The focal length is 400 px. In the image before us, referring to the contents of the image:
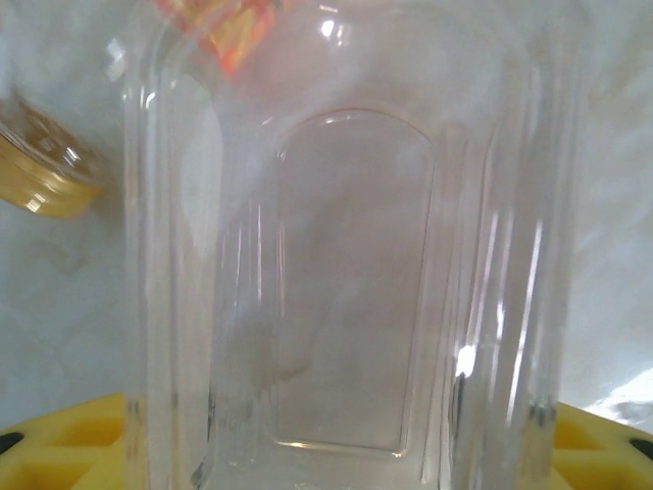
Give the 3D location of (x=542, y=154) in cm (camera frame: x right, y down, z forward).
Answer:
(7.5, -3.2, 13.5)

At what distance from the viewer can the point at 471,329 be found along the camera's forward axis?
131 millimetres

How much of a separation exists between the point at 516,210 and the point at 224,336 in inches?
4.29

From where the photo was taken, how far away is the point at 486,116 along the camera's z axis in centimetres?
13.9

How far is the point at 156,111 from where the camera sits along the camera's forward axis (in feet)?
0.506

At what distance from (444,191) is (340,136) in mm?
42

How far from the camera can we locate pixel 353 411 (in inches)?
5.25

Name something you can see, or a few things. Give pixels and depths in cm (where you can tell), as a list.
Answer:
- gold cap (36,174): 11.9 cm
- clear plastic bottle (337,285)

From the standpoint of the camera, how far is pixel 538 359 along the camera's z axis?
128 mm

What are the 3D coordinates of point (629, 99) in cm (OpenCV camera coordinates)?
(10.4, -5.0, 13.4)

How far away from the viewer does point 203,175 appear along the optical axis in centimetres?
14.9

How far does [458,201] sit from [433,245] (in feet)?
0.057

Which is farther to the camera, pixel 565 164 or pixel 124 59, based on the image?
pixel 124 59

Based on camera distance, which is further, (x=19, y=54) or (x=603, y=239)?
(x=19, y=54)

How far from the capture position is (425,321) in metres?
0.134

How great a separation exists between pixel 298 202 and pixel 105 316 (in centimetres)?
8.4

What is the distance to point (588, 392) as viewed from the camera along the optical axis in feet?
0.409
